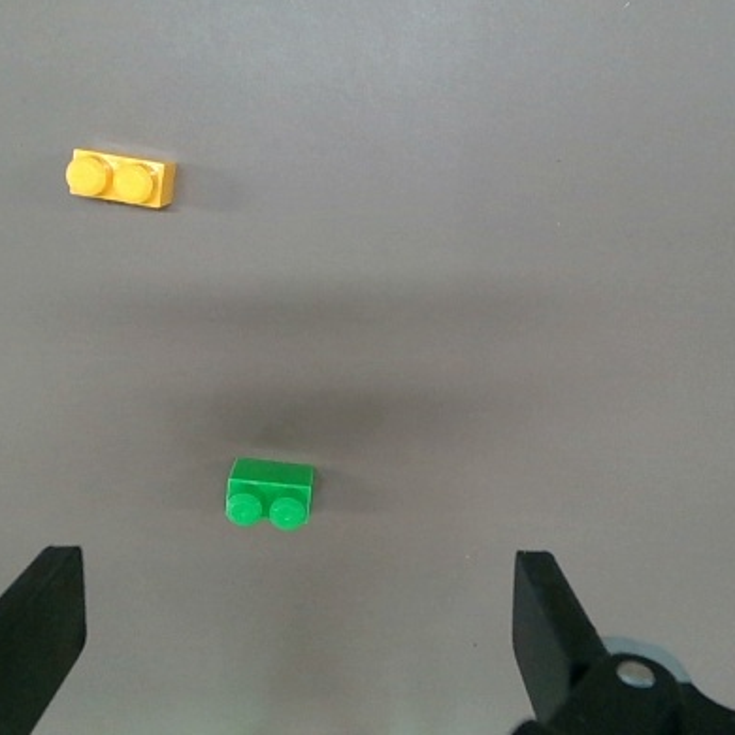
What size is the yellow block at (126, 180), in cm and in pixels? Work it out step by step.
Actual size ~ 7.1 cm
Edges: (66, 171), (172, 187)
Size in pixels = sqrt((172 - 66)**2 + (187 - 171)**2) = 107 px
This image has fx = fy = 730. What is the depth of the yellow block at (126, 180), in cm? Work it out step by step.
Depth = focal length * actual size / size in pixels = 730 * 7.1 / 107 = 48.4 cm
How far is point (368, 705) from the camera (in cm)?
64.2
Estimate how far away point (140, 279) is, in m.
0.555
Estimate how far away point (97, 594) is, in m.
0.616
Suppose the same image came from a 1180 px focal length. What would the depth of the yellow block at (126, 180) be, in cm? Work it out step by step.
Depth = focal length * actual size / size in pixels = 1180 * 7.1 / 107 = 78.3 cm
